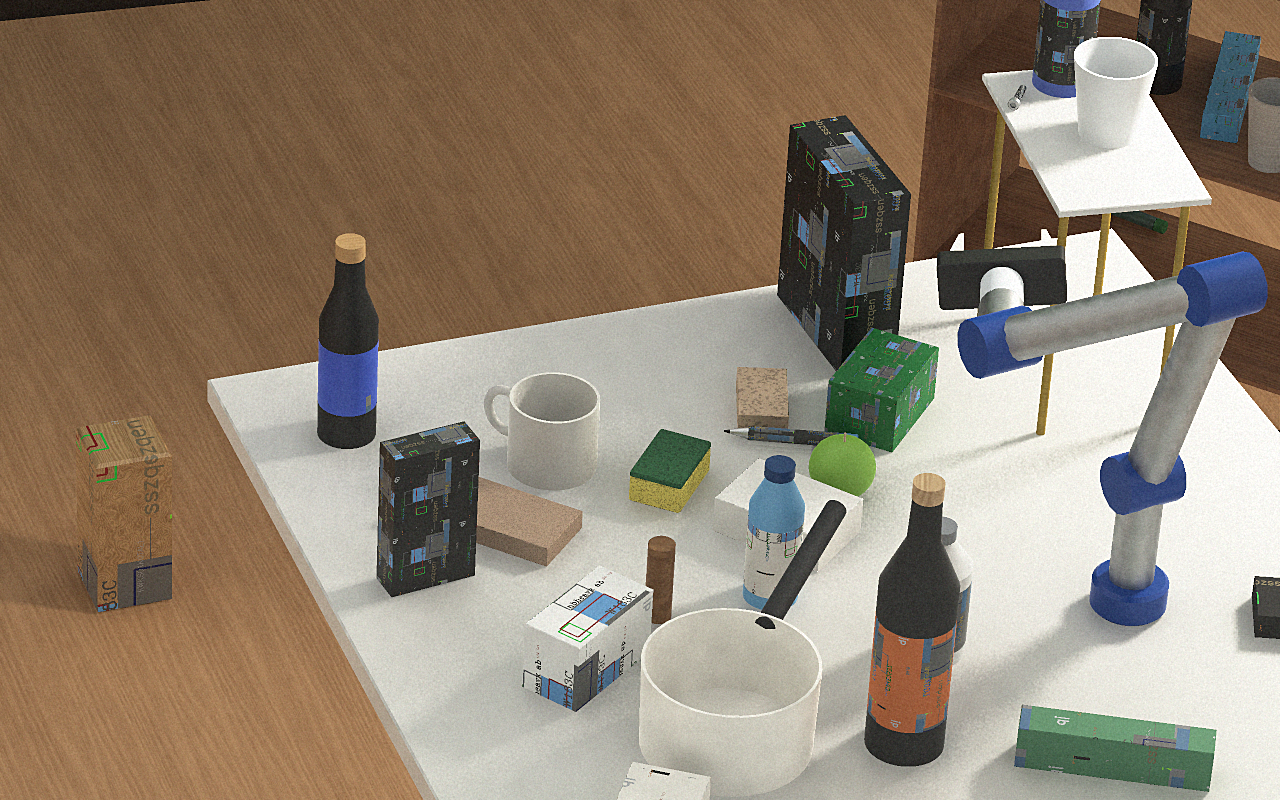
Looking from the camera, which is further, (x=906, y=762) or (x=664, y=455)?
(x=664, y=455)

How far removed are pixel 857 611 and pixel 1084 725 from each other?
0.309 m

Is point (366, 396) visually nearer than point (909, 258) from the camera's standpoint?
Yes

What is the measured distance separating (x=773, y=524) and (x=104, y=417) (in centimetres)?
203.1

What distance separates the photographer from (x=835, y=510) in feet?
16.754

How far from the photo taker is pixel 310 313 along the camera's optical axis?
719.3 centimetres

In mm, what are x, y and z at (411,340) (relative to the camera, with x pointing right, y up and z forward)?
(-309, 80, 7150)

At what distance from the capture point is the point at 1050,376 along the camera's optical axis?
5.408m

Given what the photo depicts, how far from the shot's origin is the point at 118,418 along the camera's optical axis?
6963mm

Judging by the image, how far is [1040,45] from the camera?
5.432m

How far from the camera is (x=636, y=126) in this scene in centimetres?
764.0

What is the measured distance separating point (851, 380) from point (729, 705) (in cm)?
49.4

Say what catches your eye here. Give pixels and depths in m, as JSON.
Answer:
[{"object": "bottle", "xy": [348, 353], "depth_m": 5.301}]

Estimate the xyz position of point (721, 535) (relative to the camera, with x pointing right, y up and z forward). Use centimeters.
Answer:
(8.1, -13.5, 527.4)

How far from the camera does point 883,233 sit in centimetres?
543.6

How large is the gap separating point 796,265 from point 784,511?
52.8 centimetres

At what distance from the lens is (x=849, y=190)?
17.781 ft

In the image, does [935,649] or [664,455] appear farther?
[664,455]
